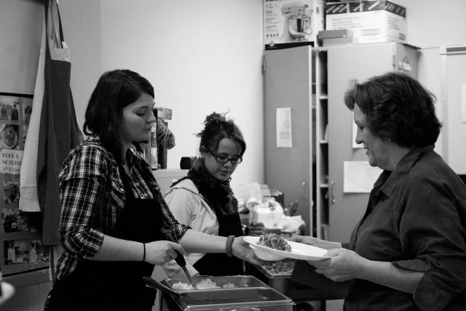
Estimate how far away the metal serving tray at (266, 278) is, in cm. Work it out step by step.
Edges: (245, 272), (289, 284)
True size ≈ 22.5 cm
Apparent size = √((289 - 245)² + (284 - 272)²) = 46 px
Focal length ≈ 530 px
Distance = focal length · true size / apparent size = 530 · 22.5 / 46 = 259.2 cm
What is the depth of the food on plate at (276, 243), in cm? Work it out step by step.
Edges: (258, 240), (291, 248)
True size ≈ 12.4 cm
Apparent size = √((291 - 258)² + (248 - 240)²) = 34 px
Distance = focal length · true size / apparent size = 530 · 12.4 / 34 = 193.3 cm
